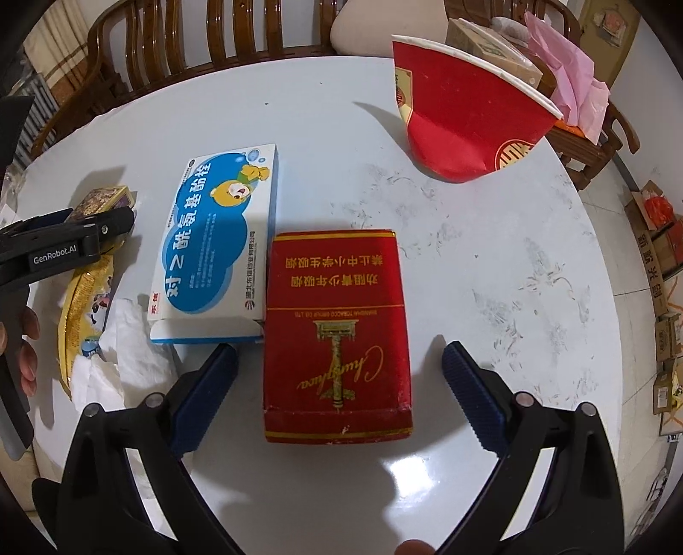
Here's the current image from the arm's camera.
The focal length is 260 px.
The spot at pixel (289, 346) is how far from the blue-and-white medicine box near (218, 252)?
0.055 m
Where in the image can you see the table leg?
no table leg in view
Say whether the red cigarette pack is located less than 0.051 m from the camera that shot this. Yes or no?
no
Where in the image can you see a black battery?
not in the image
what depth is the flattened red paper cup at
0.123 m
